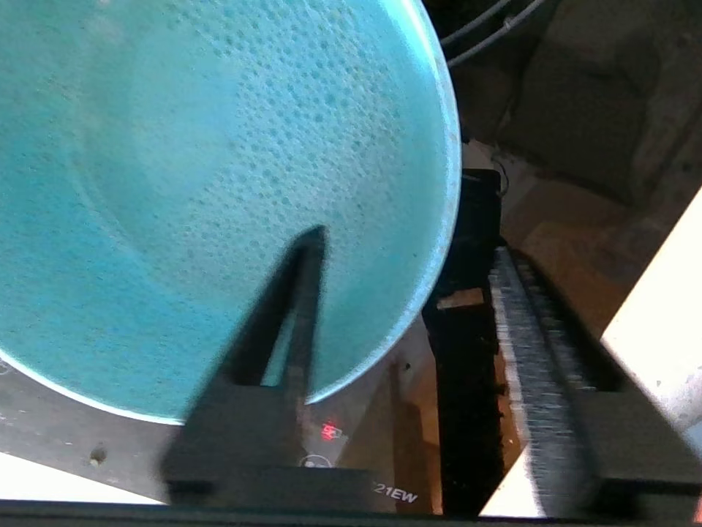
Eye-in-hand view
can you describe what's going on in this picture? two black gripper fingers reach in from the bottom, with the left one over a big round speckled dish. the dish sits on a dark flat surface with a small red light or display showing near its edge. off to the right it's dim and cluttered, with some cables at the top and a bright white surface along the side.
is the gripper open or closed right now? it's open, with a wide gap between the two fingers.
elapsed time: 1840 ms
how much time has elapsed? 1840 ms have elapsed.
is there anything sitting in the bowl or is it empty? it looks empty, with just its speckled inside showing.
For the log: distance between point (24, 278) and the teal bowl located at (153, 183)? Roughly 4.6 cm.
